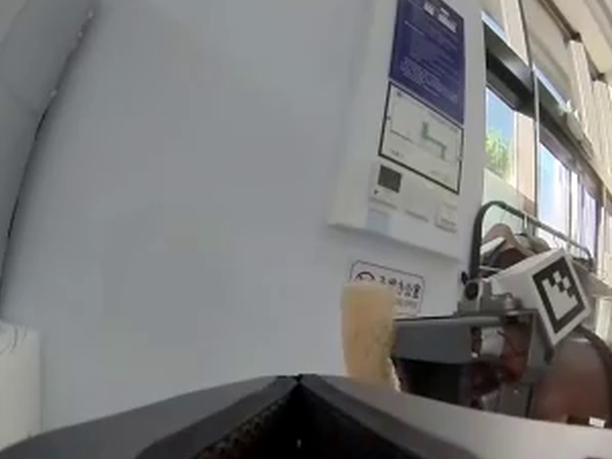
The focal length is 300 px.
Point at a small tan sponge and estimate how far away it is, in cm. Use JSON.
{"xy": [364, 303], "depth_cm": 22.5}
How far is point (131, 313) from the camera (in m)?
0.493
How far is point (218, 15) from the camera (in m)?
0.583
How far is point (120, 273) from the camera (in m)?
0.491
